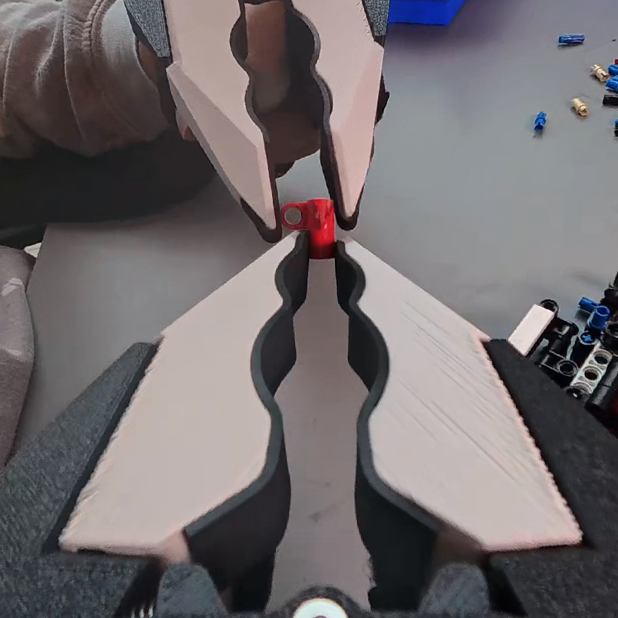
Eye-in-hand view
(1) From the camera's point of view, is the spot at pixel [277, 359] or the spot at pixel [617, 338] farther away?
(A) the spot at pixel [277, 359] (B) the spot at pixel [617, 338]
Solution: (B) the spot at pixel [617, 338]
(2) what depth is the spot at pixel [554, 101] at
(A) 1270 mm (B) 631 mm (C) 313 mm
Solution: (C) 313 mm
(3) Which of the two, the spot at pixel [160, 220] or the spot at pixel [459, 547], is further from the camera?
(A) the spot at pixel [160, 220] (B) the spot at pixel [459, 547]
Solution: (A) the spot at pixel [160, 220]
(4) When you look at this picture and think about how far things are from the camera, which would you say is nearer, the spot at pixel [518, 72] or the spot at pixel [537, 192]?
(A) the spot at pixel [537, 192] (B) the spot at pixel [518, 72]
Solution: (A) the spot at pixel [537, 192]
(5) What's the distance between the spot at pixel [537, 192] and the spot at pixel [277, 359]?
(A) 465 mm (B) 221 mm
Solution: (B) 221 mm
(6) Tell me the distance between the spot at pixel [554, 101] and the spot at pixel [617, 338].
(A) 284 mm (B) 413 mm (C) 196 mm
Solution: (C) 196 mm
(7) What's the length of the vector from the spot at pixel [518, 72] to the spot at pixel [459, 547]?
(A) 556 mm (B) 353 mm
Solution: (B) 353 mm
